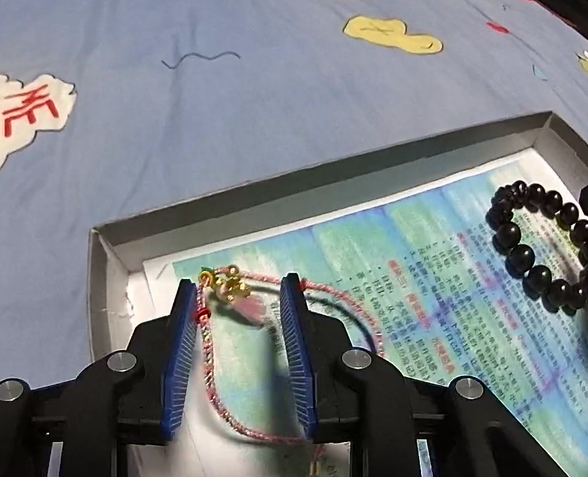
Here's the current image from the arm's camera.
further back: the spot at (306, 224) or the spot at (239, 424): The spot at (306, 224).
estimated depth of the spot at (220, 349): 14 cm.
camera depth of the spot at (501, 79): 31 cm.
